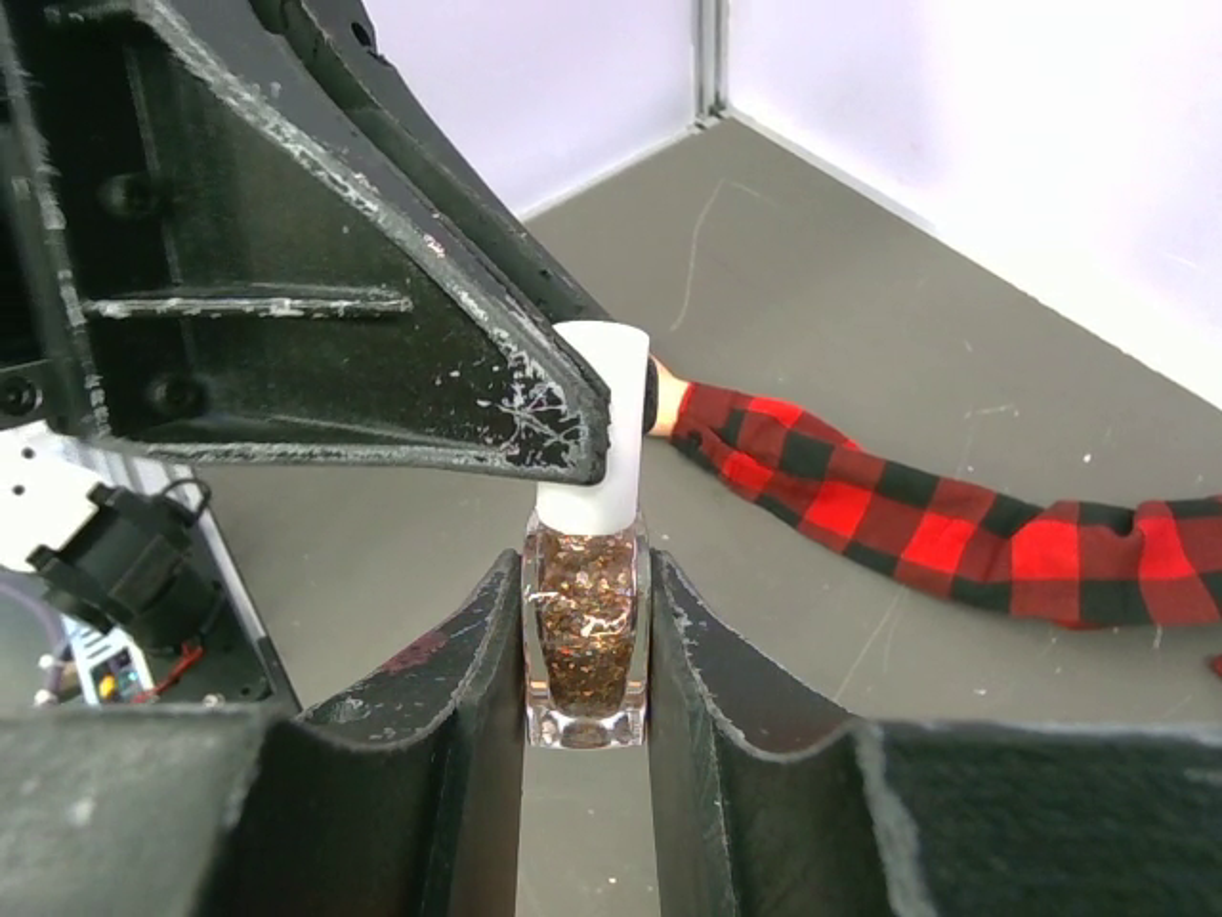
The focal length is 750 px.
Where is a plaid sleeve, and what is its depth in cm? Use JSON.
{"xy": [1072, 564], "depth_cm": 46.6}
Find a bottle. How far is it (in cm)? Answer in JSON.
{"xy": [587, 545], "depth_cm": 11.7}
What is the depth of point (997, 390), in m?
0.623
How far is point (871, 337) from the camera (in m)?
0.671
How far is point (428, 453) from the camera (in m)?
0.114
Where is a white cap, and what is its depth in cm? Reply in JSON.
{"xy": [613, 348], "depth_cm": 10.9}
